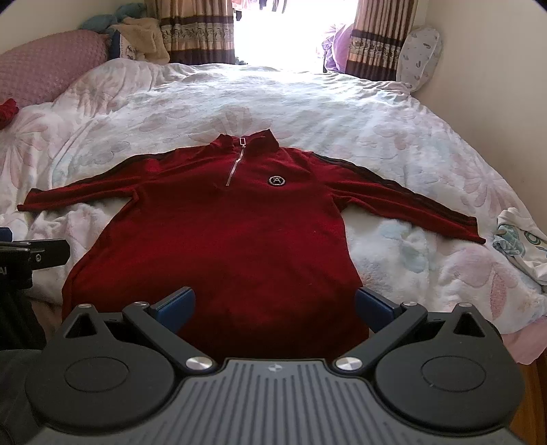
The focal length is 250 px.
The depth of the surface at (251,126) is 74.1 cm.
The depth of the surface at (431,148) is 78.2 cm.
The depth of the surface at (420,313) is 7.9 cm.
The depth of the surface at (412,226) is 46.8 cm.
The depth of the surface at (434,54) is 147.0 cm.
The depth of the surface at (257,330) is 29.6 cm.
